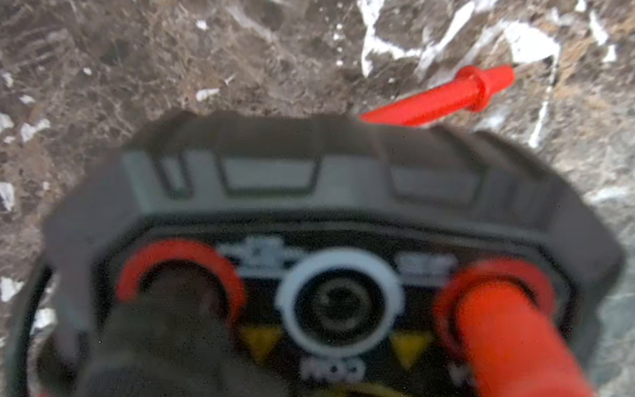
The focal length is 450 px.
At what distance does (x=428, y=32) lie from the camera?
14.1 cm

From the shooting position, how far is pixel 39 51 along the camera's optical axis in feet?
0.47

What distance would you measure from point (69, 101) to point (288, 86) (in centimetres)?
7.2

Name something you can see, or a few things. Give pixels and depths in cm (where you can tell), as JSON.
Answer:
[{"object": "multimeter", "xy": [327, 266]}, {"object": "red probe", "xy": [448, 93], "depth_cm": 13.1}]

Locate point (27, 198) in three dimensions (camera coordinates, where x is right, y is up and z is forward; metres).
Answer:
(-0.097, 0.000, 0.149)

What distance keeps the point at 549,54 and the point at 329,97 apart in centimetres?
7.0

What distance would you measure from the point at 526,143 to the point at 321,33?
0.07 metres

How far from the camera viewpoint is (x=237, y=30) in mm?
142

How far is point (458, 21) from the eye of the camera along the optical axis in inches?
5.55

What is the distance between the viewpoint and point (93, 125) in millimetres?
146

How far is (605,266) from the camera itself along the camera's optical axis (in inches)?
2.54

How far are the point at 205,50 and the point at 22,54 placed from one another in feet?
0.20

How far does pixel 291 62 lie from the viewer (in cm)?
14.3

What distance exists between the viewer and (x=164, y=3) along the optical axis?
14.2 centimetres

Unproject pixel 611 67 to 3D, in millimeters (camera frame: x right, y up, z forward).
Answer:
(92, 39, 142)
